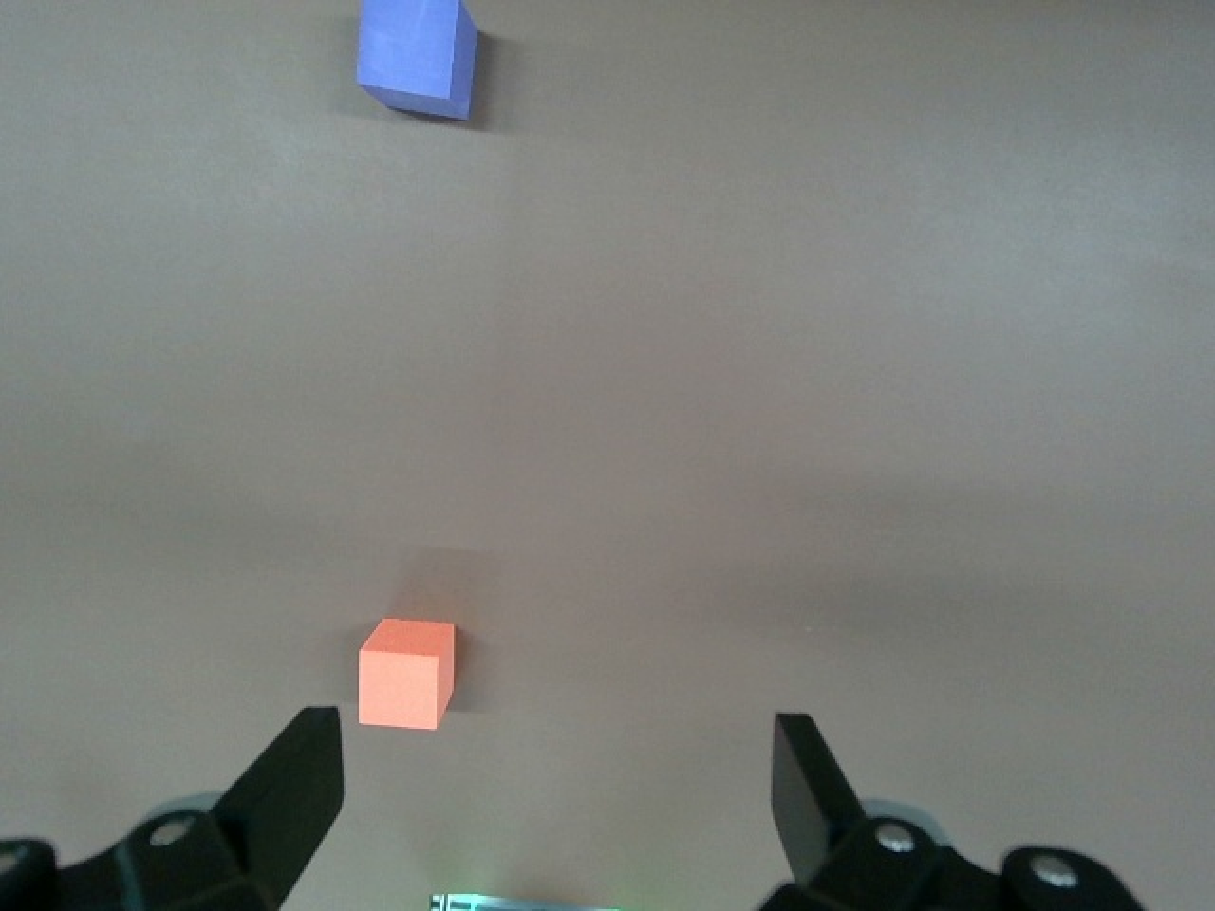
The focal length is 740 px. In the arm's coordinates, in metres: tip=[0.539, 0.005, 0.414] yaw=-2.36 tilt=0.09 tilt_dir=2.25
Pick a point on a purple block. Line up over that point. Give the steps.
Purple block: at (416, 55)
Where the gripper would land: (597, 425)
Gap right in the image ≈ -0.108 m
Gap up in the image ≈ 0.248 m
Image right, in the arm's axes = (cos(yaw), sin(yaw)) = (cos(-2.36), sin(-2.36)) = (-0.710, -0.704)
Image up, in the arm's axes = (-sin(yaw), cos(yaw)) = (0.704, -0.710)
Move = gap right × image right + gap up × image up = -0.108 × (-0.710, -0.704) + 0.248 × (0.704, -0.710) = (0.251, -0.100) m
Target = tip + move = (0.539, 0.005) + (0.251, -0.100) = (0.790, -0.095) m
Distance to move = √(0.251² + (-0.100)²) = 0.270 m
Lined up before moving (within 0.02 m)? 0.270 ≥ 0.02, so no
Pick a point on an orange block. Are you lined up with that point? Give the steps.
Orange block: at (409, 674)
Where the gripper would land: (597, 425)
Gap right in the image ≈ -0.146 m
Gap up in the image ≈ -0.182 m
Image right, in the arm's axes = (cos(yaw), sin(yaw)) = (cos(-2.36), sin(-2.36)) = (-0.710, -0.704)
Image up, in the arm's axes = (-sin(yaw), cos(yaw)) = (0.704, -0.710)
Move = gap right × image right + gap up × image up = -0.146 × (-0.710, -0.704) + (-0.182) × (0.704, -0.710) = (-0.024, 0.232) m
Target = tip + move = (0.539, 0.005) + (-0.024, 0.232) = (0.515, 0.237) m
Distance to move = √((-0.024)² + 0.232²) = 0.233 m
Lined up (within 0.02 m)? 0.233 ≥ 0.02, so no
